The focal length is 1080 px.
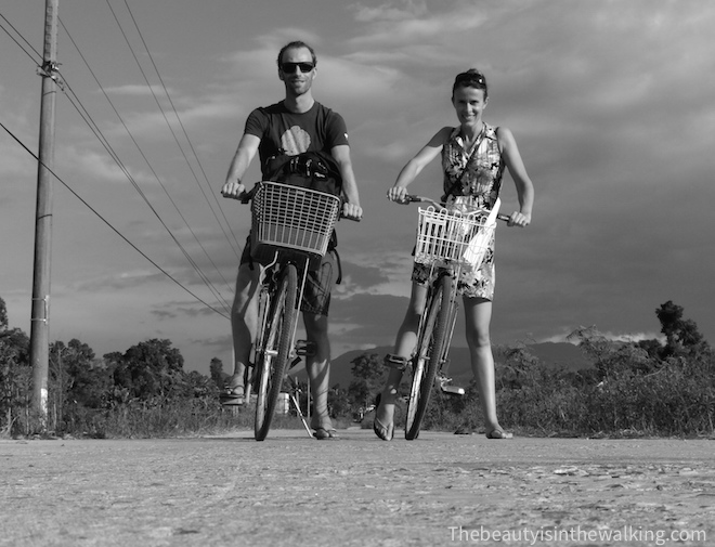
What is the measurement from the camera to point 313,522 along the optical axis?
2.42m

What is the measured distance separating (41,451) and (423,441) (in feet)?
7.14

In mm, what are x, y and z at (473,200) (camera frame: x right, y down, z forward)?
(697, -434, 6480)

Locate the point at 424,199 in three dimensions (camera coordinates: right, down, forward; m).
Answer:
(0.39, -0.43, 6.28)

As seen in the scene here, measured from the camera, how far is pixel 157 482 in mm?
3453

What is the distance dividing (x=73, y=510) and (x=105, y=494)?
0.37 meters

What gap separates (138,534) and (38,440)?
7.49 metres

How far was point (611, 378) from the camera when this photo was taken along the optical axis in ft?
30.1

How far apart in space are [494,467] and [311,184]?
9.11ft

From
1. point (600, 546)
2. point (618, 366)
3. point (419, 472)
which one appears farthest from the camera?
point (618, 366)

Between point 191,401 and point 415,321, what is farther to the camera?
point 191,401

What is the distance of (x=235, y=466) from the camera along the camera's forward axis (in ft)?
13.3

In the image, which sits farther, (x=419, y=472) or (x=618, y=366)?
(x=618, y=366)

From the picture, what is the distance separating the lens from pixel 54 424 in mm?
11516

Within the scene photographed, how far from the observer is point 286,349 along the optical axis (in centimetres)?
614

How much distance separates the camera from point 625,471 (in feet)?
11.7

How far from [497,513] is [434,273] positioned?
13.1 feet

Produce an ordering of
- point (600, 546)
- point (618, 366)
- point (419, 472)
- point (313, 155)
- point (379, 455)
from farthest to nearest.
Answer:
point (618, 366), point (313, 155), point (379, 455), point (419, 472), point (600, 546)

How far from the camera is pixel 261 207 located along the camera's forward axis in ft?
19.9

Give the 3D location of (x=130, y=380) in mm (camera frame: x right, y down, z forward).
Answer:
(-15509, 7329, 74000)

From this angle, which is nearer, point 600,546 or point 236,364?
point 600,546

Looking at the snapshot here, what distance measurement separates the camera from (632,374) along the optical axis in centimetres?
947

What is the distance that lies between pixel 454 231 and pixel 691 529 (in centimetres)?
397
